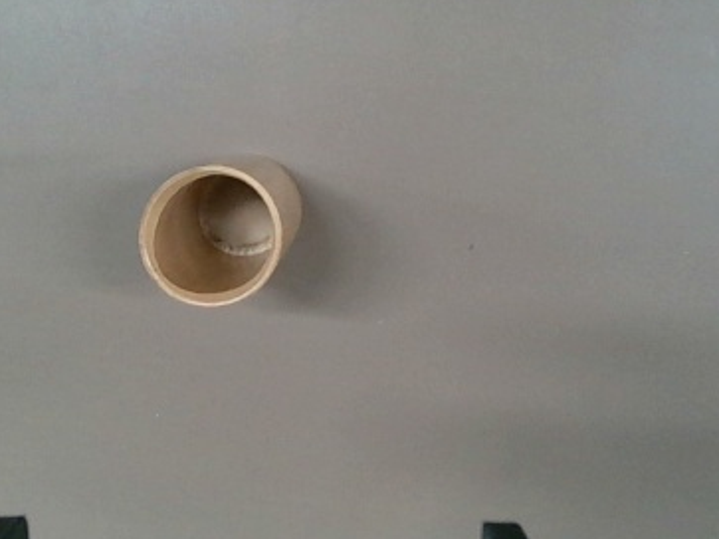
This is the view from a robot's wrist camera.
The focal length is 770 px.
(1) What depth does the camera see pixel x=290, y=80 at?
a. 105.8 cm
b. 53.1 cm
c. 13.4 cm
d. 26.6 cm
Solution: b. 53.1 cm
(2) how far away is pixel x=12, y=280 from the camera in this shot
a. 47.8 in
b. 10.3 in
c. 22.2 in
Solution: c. 22.2 in
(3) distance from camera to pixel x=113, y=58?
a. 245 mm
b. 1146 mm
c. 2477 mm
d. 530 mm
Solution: d. 530 mm
